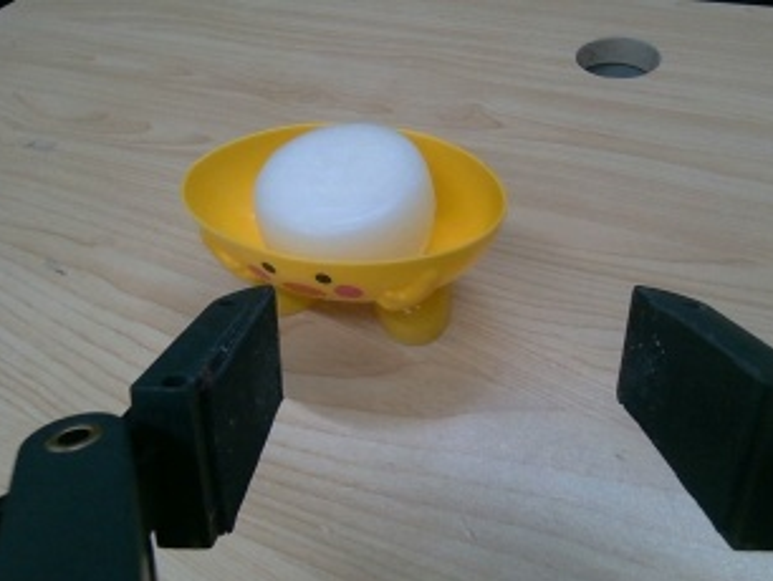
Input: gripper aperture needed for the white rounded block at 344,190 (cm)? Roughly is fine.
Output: 6 cm.
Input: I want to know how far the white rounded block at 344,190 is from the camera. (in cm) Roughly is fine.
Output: 19 cm.
